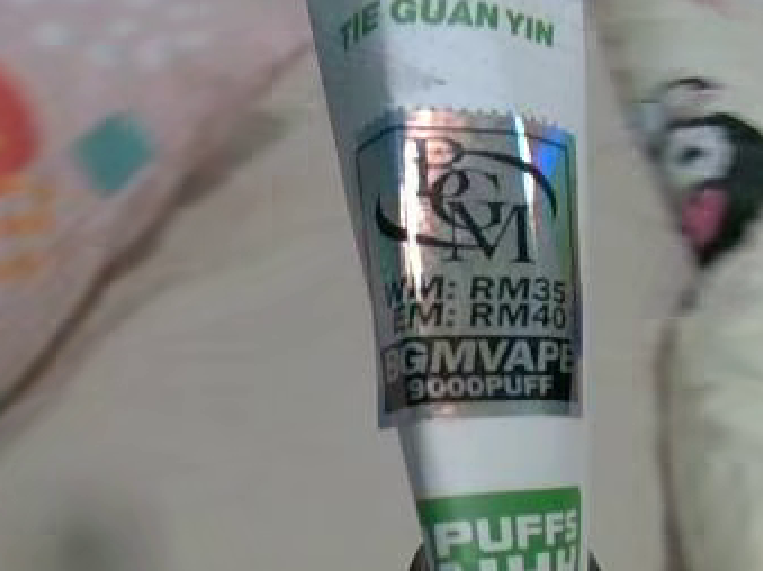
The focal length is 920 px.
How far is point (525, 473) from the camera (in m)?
0.070
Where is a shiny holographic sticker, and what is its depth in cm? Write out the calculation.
Location: (469, 192)
Edge pixels: (365, 269), (577, 258)
Span in pixels = sqrt((577 - 365)**2 + (269 - 258)**2) = 212 px
True span ~ 1.8 cm
Depth = focal length * true span / span in pixels = 920 * 1.8 / 212 = 7.8 cm
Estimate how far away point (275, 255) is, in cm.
53.7
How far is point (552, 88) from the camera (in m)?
0.081
